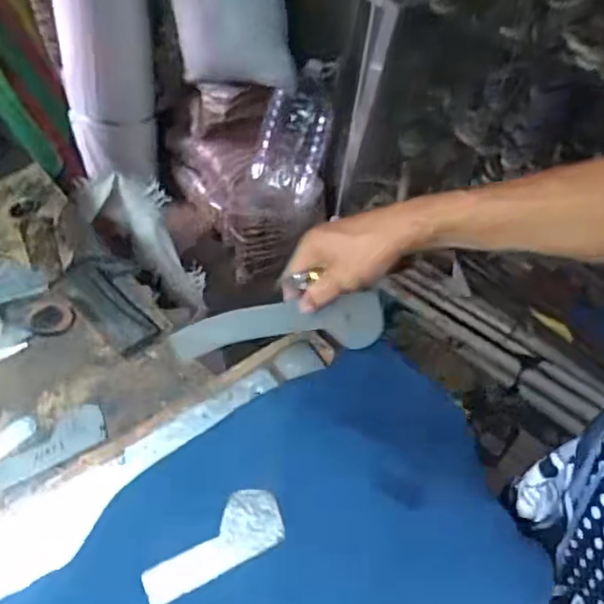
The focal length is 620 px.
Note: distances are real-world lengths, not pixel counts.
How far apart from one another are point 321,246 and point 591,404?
53.88 inches

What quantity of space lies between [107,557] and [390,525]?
25.3 cm

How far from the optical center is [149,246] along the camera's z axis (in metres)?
1.144

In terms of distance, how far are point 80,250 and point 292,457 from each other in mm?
459

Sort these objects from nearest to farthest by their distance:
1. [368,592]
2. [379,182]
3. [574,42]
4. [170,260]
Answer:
[368,592] → [170,260] → [574,42] → [379,182]

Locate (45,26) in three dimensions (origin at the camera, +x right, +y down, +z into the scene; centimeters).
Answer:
(-95.2, -99.1, 236.1)

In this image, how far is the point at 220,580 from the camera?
509mm

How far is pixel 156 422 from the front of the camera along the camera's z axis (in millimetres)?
615

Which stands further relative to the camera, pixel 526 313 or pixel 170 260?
pixel 526 313

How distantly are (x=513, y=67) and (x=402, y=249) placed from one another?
120.5 cm

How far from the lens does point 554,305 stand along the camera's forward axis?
177.1cm

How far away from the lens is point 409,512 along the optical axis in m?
0.535

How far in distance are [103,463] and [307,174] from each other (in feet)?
4.627

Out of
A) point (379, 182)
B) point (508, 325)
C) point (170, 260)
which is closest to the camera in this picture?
point (170, 260)

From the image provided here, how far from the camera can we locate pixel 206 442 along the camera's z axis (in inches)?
22.88

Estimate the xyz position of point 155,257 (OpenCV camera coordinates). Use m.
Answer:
(-0.275, -0.073, 1.149)

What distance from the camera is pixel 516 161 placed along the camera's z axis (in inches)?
65.76

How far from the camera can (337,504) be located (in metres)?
0.544

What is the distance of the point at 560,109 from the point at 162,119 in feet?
4.526

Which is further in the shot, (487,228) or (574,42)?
(574,42)

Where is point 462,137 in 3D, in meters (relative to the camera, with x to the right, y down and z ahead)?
(0.430, -0.428, 1.771)

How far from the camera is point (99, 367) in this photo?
0.695 metres

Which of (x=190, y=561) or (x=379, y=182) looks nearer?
(x=190, y=561)
